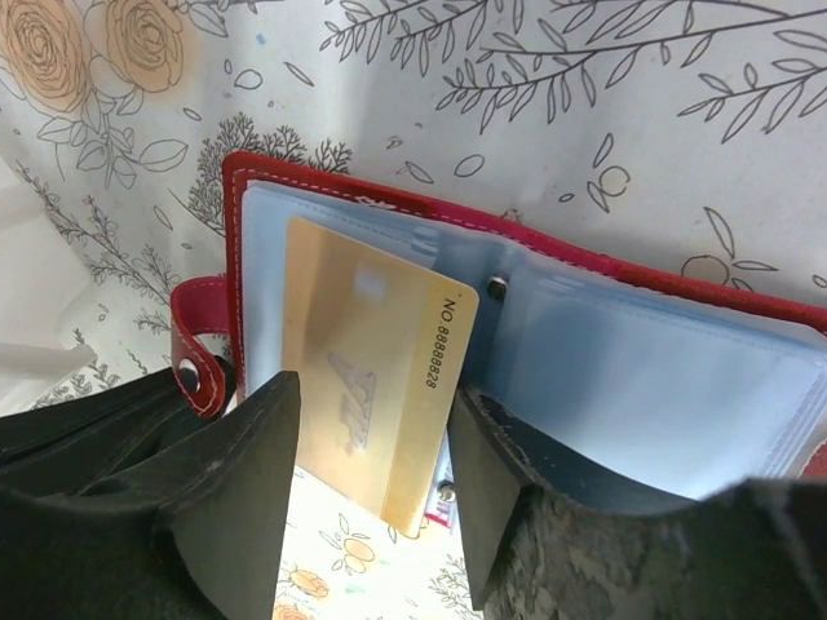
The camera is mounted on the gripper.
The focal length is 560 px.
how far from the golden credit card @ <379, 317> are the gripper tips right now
Approx. 2.2 cm.
